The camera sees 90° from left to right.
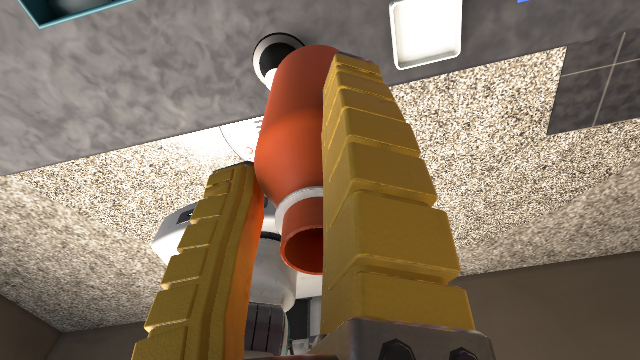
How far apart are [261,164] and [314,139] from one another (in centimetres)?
2.5

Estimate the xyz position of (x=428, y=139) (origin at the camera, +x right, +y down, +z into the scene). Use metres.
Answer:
(0.523, -0.195, 1.536)

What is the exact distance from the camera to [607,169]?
5.456 feet

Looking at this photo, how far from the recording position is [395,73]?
0.516 m

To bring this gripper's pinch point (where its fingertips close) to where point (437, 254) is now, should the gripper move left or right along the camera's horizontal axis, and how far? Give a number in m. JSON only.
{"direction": "right", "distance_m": 0.018}

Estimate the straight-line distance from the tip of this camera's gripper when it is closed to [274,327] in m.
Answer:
0.411

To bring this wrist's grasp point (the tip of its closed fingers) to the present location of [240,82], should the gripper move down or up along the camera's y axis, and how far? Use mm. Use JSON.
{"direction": "up", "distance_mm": 153}

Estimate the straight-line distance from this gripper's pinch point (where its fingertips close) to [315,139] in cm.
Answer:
2.7

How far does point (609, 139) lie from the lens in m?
1.546

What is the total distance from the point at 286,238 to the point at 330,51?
4.64 inches

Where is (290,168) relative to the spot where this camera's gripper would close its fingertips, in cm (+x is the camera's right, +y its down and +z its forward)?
(-1.0, 0.3, -2.7)

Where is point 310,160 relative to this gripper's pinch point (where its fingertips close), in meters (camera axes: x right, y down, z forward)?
(-0.003, 0.000, -0.029)

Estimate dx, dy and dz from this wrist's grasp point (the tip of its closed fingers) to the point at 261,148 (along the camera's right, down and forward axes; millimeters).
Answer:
(-23, -6, -15)

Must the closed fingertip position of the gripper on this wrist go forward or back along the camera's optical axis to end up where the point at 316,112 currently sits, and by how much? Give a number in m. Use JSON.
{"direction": "back", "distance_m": 0.022}

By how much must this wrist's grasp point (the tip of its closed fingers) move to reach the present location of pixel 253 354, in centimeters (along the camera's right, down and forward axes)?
(-9.1, 24.7, 29.7)

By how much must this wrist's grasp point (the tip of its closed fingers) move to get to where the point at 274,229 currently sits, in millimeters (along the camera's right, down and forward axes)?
(-82, 97, 439)

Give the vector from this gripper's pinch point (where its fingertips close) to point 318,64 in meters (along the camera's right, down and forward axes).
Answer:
(0.000, -0.050, 0.016)

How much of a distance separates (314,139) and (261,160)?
0.081 ft

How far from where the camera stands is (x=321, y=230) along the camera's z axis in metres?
0.128

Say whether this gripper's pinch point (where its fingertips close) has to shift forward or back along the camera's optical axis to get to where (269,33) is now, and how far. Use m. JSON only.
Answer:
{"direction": "forward", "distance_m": 0.335}
